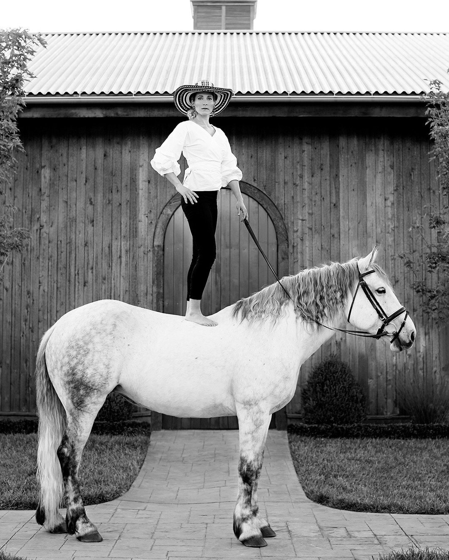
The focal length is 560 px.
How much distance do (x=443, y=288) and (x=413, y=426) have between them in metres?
1.80

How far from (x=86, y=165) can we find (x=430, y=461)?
5.84m

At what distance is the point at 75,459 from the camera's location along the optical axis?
3.86 metres

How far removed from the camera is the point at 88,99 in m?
7.39

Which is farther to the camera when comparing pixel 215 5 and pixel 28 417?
pixel 215 5

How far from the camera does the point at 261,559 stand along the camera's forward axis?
3477mm

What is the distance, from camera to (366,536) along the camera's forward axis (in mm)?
3926

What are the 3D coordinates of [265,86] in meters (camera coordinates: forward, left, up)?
(7.79, -0.58, 2.71)

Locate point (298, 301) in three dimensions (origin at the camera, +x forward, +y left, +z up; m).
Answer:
(4.02, -0.53, -0.15)

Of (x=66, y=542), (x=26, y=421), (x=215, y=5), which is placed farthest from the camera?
(x=215, y=5)

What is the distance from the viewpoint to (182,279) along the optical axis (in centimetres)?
783

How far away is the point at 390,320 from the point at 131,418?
4549 millimetres

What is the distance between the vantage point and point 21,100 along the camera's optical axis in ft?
19.4

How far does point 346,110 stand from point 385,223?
167cm

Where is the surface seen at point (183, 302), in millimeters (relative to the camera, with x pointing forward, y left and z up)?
(7793, 578, -308)

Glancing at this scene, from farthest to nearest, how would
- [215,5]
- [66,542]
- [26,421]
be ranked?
[215,5], [26,421], [66,542]

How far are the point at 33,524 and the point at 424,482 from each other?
11.4 feet

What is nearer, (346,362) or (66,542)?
(66,542)

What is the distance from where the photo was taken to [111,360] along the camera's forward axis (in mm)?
3920

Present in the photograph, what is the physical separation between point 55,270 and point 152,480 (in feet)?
11.5

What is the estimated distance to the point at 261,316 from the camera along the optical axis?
402cm

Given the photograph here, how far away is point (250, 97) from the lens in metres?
7.27
